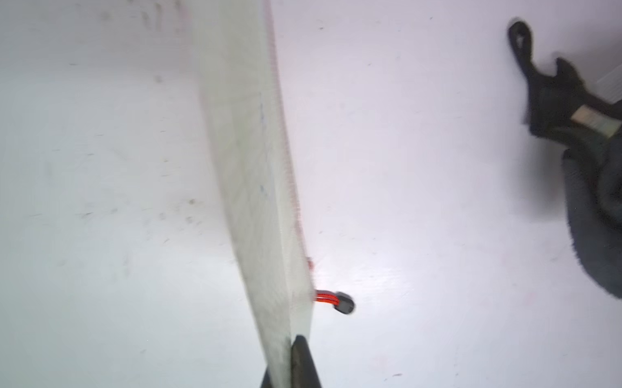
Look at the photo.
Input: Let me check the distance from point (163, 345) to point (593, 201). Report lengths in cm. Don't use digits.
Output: thirty-eight centimetres
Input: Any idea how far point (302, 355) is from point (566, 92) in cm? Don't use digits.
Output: thirty-one centimetres
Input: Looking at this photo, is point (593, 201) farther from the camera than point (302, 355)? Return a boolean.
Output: true
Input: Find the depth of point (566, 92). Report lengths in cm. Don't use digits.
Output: twenty-five centimetres
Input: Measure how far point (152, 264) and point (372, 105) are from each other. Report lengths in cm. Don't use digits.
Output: twenty-three centimetres
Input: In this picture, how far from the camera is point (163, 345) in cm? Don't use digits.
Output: twenty-five centimetres
